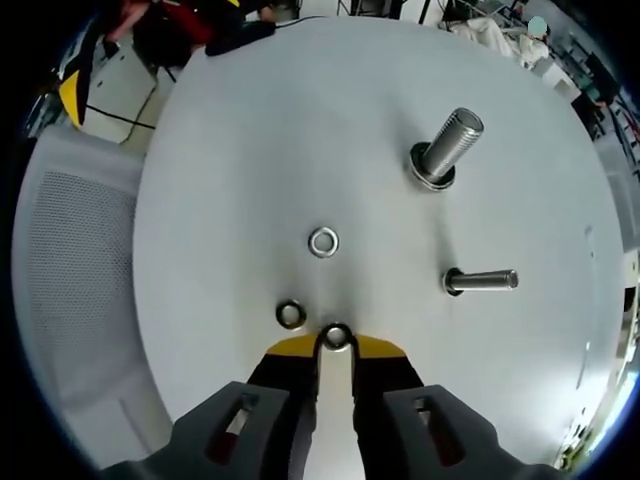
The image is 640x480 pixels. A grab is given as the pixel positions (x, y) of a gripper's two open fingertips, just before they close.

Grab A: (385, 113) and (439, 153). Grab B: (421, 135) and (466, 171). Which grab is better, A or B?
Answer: B

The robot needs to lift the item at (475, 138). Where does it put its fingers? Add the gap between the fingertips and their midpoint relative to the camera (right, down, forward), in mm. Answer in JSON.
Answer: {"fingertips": [[419, 129], [470, 173]], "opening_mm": 41, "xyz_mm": [71, -56, 104]}

